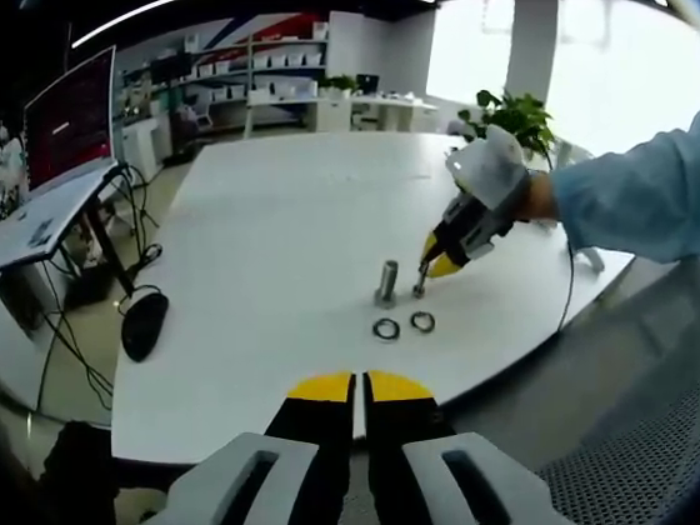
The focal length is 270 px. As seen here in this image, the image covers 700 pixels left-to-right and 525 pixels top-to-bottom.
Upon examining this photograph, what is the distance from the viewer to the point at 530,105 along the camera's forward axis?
706 mm

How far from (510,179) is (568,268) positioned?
42.1 centimetres

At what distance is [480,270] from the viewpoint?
43.2 cm

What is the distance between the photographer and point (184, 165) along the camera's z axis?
2994 millimetres

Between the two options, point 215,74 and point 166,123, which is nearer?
point 166,123

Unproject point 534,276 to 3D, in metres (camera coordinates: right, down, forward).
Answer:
(0.357, 0.031, 0.423)

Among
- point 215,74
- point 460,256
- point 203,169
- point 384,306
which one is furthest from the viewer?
point 215,74

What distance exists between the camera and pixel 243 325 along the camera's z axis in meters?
0.33

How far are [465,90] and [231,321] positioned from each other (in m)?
3.76

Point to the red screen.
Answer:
(68, 120)

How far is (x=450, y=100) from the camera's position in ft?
10.15

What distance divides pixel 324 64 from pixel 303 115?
1190 millimetres

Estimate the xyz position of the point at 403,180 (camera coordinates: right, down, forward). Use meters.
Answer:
(0.151, -0.232, 0.717)

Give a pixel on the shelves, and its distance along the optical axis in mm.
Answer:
(265, 65), 3909 mm

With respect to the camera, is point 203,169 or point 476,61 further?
point 476,61

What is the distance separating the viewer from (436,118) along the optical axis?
10.716 ft

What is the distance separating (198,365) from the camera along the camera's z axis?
0.27 m

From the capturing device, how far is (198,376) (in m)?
0.26

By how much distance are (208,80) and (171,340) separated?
5736 mm
